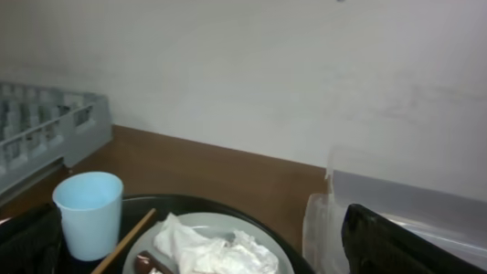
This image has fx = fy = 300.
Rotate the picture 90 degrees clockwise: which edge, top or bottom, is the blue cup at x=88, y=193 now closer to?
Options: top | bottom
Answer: top
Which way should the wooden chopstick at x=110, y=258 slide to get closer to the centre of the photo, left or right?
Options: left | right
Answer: right
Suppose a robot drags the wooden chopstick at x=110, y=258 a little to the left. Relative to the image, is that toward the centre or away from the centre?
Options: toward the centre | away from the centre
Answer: away from the centre
